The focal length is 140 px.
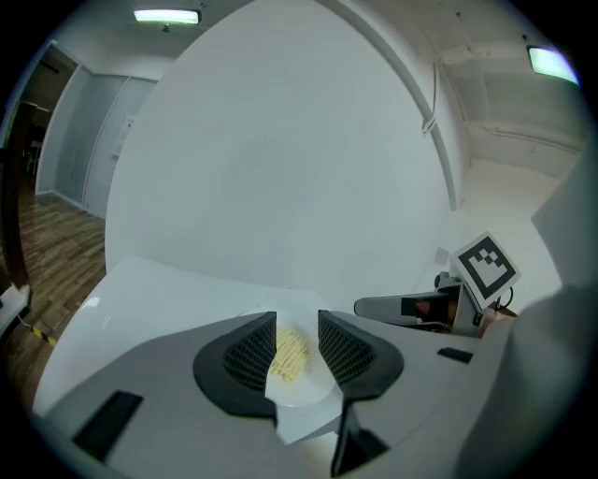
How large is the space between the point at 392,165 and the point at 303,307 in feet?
2.020

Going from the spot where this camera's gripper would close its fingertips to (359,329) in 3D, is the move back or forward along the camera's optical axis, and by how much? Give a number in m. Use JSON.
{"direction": "back", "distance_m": 0.039}

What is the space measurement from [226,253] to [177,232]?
101 mm

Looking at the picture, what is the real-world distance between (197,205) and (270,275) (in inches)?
8.64

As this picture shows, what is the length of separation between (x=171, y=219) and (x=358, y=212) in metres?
0.495

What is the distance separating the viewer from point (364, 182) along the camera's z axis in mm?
421

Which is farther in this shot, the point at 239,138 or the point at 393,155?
the point at 393,155

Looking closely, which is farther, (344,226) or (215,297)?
(344,226)

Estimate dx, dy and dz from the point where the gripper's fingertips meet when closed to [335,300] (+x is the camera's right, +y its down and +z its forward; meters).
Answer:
(0.139, 0.176, 0.404)

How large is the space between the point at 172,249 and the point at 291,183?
0.936 ft

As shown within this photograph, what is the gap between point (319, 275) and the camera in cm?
42.9

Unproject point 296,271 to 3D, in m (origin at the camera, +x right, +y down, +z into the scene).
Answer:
(-0.004, 0.082, 0.377)

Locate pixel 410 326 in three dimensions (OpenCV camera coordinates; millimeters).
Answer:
(125, 94, 118)

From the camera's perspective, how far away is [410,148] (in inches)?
19.54

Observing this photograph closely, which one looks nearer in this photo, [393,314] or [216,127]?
[393,314]

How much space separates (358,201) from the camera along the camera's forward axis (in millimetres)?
427

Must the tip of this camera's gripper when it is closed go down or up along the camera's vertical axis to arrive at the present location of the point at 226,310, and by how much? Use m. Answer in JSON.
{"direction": "down", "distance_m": 0.053}

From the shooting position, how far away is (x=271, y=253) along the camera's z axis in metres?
0.324

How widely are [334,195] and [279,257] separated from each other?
225mm

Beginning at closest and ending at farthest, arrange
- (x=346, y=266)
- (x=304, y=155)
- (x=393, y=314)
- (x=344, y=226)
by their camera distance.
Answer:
(x=393, y=314) < (x=304, y=155) < (x=344, y=226) < (x=346, y=266)

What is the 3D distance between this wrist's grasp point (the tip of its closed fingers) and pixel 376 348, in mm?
65

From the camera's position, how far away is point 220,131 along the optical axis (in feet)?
0.739

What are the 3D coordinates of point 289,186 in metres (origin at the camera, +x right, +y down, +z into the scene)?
(-0.021, -0.128, 0.315)

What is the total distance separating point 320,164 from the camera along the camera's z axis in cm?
33.6

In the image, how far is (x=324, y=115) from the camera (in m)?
0.309

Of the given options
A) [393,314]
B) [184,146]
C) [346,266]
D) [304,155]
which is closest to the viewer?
[393,314]

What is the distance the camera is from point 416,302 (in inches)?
4.83
